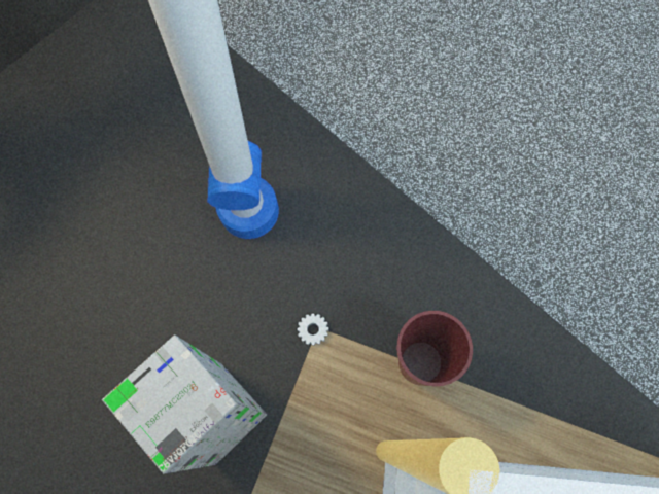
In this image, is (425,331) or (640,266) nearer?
(425,331)

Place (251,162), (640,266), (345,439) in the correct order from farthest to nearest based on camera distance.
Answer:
(640,266) → (345,439) → (251,162)

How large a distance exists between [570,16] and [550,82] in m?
0.211

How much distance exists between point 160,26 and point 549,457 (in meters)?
0.551

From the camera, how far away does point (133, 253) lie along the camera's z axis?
0.718m

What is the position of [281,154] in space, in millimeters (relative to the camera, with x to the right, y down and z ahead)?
(-58, -112, 752)

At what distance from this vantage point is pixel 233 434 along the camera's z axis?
0.582m

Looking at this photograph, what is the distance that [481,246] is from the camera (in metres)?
1.402

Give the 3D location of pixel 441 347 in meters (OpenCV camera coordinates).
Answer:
(0.119, 0.107, 0.650)

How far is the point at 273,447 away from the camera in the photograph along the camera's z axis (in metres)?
0.648

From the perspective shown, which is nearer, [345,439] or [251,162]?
[251,162]

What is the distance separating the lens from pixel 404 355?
66.9 cm

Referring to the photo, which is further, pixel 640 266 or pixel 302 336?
pixel 640 266

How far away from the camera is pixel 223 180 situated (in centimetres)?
59.6

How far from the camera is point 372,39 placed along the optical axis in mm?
1578

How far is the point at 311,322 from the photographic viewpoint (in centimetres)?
67.7

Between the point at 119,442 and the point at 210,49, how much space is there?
441 mm

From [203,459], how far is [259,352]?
0.149m

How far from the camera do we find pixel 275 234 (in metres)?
0.721

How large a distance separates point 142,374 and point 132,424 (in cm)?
3.8

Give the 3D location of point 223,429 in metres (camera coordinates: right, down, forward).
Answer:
(-0.088, 0.154, 0.520)

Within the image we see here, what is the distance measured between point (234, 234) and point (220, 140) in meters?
0.210

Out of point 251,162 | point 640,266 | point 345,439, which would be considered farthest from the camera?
point 640,266
